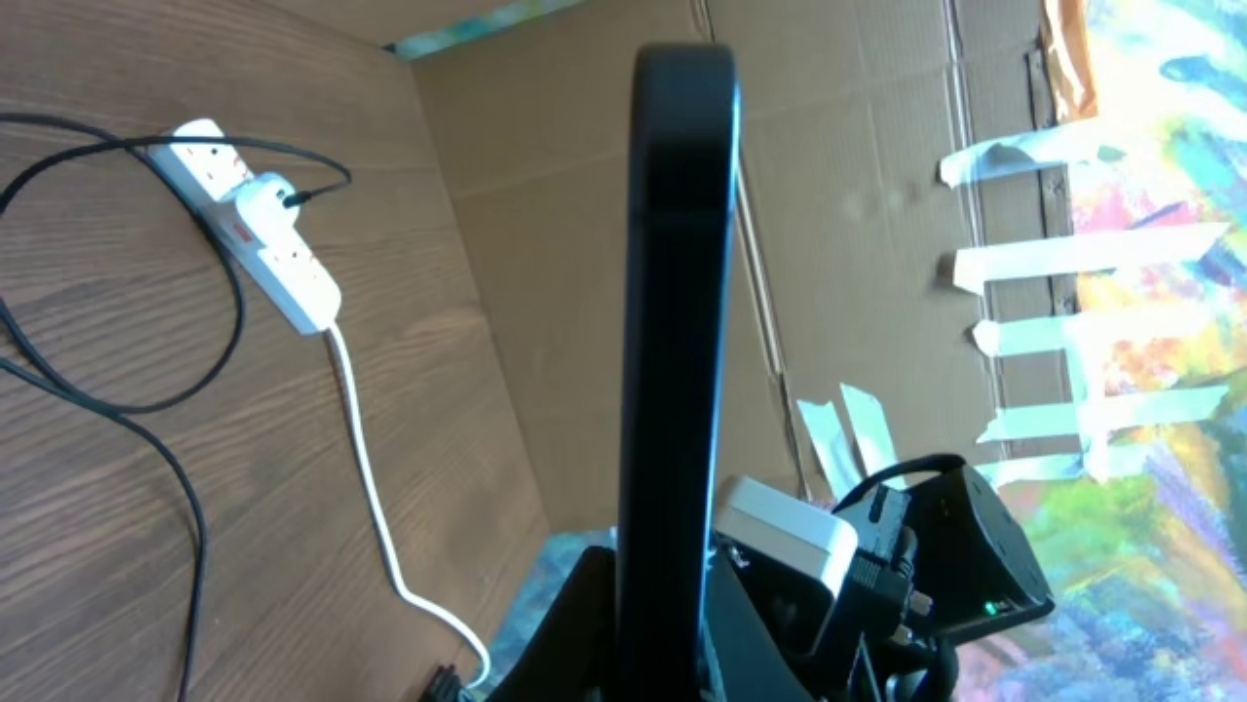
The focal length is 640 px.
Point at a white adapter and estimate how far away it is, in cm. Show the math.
Position in the image: (236, 197)
Edge pixels: (198, 144), (338, 309)
Span in pixels = sqrt((338 - 198)^2 + (309 - 144)^2) = 216 px
Actual span: about 18.7 cm
Distance from the camera = focal length * actual span / span in pixels = 640 * 18.7 / 216 = 55.4 cm
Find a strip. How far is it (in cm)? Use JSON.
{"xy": [1111, 250], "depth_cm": 86.5}
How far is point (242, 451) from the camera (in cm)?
52.6
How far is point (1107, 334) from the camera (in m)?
0.89
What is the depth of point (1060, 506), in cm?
97.0
